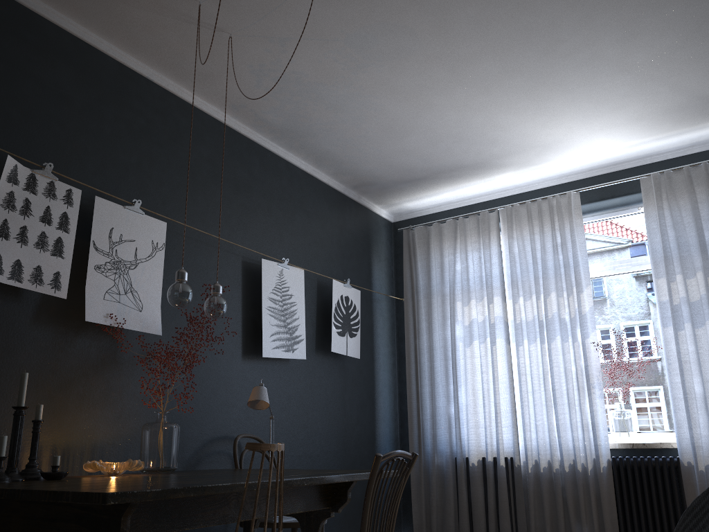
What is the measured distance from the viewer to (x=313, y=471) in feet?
9.54

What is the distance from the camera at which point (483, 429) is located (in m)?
4.93

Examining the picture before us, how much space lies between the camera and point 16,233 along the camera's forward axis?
8.91 ft

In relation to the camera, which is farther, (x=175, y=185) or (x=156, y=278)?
(x=175, y=185)

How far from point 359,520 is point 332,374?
1.15 meters

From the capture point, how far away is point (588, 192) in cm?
503

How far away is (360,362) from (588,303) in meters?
1.86

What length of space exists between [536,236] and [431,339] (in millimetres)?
1235

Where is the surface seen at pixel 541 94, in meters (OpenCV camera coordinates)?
(1.20, -1.16, 3.94)

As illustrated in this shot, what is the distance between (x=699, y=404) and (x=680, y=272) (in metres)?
0.92

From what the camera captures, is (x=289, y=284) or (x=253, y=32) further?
(x=289, y=284)

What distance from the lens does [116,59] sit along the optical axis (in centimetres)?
345

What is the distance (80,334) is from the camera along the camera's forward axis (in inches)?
118

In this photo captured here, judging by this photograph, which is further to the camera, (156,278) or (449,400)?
(449,400)

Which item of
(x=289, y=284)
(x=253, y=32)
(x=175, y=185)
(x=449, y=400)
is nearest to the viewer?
(x=253, y=32)

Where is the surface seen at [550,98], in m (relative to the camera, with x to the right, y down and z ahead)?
(1.27, -1.15, 3.99)

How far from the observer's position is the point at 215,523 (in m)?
2.24

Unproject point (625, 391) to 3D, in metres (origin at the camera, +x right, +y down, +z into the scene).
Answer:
(1.98, 0.85, 4.48)

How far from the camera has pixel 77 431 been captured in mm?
2909

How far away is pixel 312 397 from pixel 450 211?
2248mm

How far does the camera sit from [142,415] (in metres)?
3.24

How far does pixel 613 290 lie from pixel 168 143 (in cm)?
357

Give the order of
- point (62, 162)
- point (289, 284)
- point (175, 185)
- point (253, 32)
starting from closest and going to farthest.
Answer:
point (62, 162) → point (253, 32) → point (175, 185) → point (289, 284)
